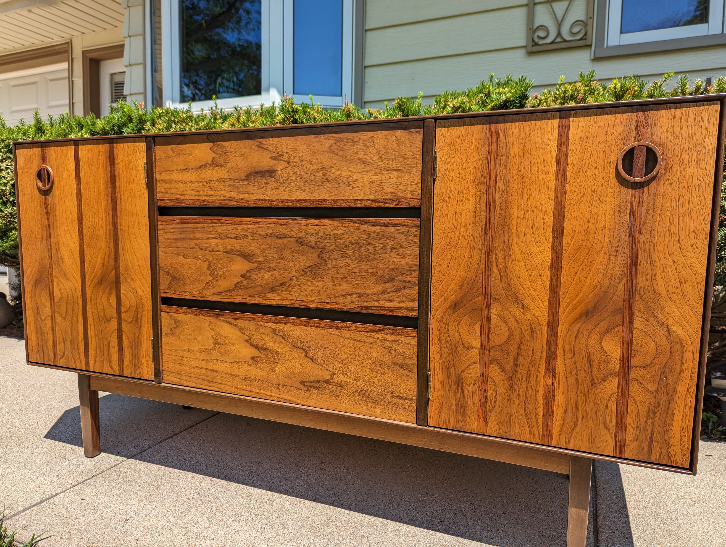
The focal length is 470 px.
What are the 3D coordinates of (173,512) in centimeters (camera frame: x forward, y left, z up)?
(151, 61, -77)

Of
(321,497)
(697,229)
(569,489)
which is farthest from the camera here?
(321,497)

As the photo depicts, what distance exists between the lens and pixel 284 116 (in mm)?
2150

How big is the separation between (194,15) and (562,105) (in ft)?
12.2

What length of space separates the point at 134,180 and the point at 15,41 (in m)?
6.21

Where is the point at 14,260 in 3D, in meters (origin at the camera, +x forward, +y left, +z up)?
(3.59, 2.68, 0.10)

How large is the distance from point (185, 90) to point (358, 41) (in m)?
1.56

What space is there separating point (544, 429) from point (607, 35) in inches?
103

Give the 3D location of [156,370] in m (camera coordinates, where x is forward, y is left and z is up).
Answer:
(1.62, 0.72, -0.34)

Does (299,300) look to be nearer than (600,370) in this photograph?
No

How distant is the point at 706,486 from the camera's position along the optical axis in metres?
1.74

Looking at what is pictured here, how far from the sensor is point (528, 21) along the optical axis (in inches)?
115

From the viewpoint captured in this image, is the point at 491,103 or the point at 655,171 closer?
the point at 655,171

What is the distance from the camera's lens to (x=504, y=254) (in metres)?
1.17

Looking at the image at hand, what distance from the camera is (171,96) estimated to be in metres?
3.88

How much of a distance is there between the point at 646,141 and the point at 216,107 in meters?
2.16

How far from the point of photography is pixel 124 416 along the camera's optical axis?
7.52ft

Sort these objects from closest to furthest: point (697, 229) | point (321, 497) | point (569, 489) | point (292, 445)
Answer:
1. point (697, 229)
2. point (569, 489)
3. point (321, 497)
4. point (292, 445)

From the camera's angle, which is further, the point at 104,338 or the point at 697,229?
the point at 104,338

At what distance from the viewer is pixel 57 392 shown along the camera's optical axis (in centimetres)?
261

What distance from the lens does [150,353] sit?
1627mm

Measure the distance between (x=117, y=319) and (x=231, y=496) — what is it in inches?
29.0

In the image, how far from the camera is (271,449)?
1959 millimetres
